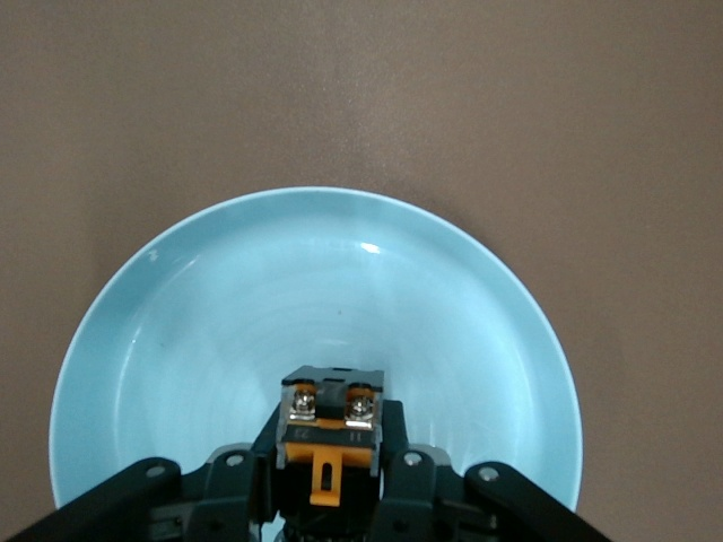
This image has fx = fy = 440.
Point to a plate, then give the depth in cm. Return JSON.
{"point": [226, 294], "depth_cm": 16.3}
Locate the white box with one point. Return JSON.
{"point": null}
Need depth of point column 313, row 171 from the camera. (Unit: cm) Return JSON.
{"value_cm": 16.8}
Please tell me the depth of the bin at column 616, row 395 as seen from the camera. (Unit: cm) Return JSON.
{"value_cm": null}
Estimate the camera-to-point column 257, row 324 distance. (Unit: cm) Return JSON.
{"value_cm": 16.4}
